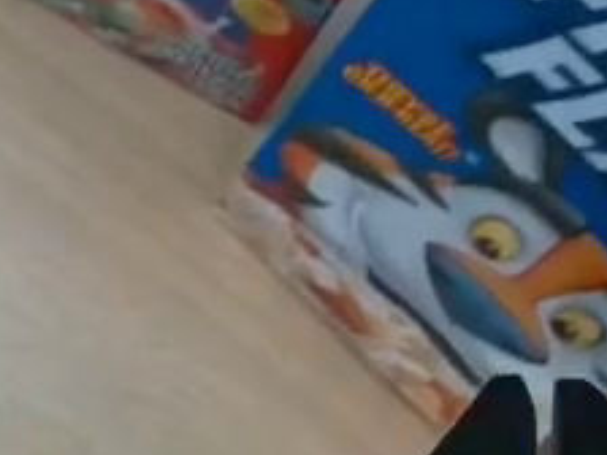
Question: What's the length of the vector from the surface at <564, 109> to the surface at <464, 380> (inches)? Format: JSON
Answer: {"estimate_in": 2.6}

Question: Estimate the distance between the camera and the surface at <126, 33>. Use inches. Format: JSON
Answer: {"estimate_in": 6.0}

Question: Is the surface at <564, 109> less than 7.8 inches from the camera? Format: JSON
Answer: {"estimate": true}

